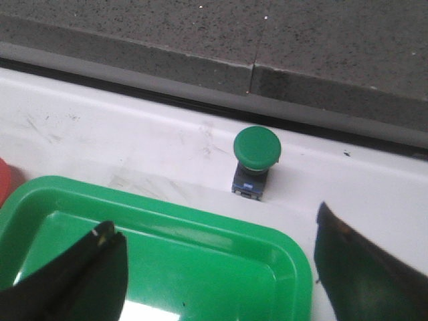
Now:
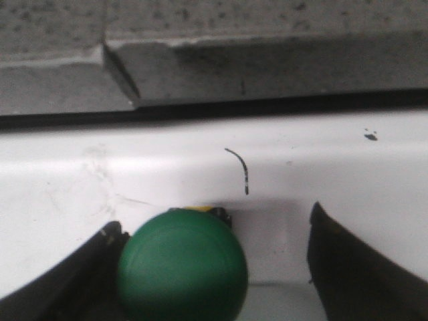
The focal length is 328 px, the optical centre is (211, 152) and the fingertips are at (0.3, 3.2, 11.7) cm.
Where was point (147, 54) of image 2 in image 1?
[265, 71]
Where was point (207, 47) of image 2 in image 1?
[285, 73]
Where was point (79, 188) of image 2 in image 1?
[195, 137]
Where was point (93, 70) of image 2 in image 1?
[247, 72]
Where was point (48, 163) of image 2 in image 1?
[183, 122]
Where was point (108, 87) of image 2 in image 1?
[246, 80]
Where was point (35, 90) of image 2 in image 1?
[219, 75]
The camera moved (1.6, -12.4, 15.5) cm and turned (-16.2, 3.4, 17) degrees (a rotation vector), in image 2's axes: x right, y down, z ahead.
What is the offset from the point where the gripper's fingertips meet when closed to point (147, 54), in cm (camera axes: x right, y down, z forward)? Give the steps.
In image 1: (265, 71)
Lens distortion: small
Without the rotation = (265, 71) rotated by (16.2, -3.4, -17) degrees = (207, -47)
Disparity in y = -47 − 54 = -101 px
Pixels from centre = -47 − 152 = -199 px
Depth = (focal length × move down − pixels from centre × move ahead) ÷ disparity = (328 × (-12.4) − (-199) × 15.5) ÷ (-101) = (-4067.2 − (-3084.5)) ÷ (-101) = -982.7 ÷ (-101) = 9.7 cm
Right of the camera = (x − centre x) × depth ÷ focal length = (147 − 211) × 9.7 ÷ 328 = -1.9 cm
Down from the camera = (y − centre y) × depth ÷ focal length = (54 − 152) × 9.7 ÷ 328 = -2.9 cm
From the fingertips = (right, down, depth) − fingertips = (-1.9, -2.9, 9.7) − (0.3, 3.2, 11.7) = (-2.2, -6.1, -2.0) cm
Between the fingers? no
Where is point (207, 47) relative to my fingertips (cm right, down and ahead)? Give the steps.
In image 1: (285, 73)
Lens distortion: small
Without the rotation = (285, 73) rotated by (16.2, -3.4, -17) degrees = (229, -51)
Disparity in y = -51 − 47 = -98 px
Pixels from centre = -51 − 152 = -203 px
Depth = (focal length × move down − pixels from centre × move ahead) ÷ disparity = (328 × (-12.4) − (-203) × 15.5) ÷ (-98) = (-4067.2 − (-3146.5)) ÷ (-98) = -920.7 ÷ (-98) = 9.4 cm
Right of the camera = (x − centre x) × depth ÷ focal length = (207 − 211) × 9.4 ÷ 328 = -0.1 cm
Down from the camera = (y − centre y) × depth ÷ focal length = (47 − 152) × 9.4 ÷ 328 = -3.0 cm
From the fingertips = (right, down, depth) − fingertips = (-0.1, -3.0, 9.4) − (0.3, 3.2, 11.7) = (-0.4, -6.2, -2.3) cm
Between the fingers? no
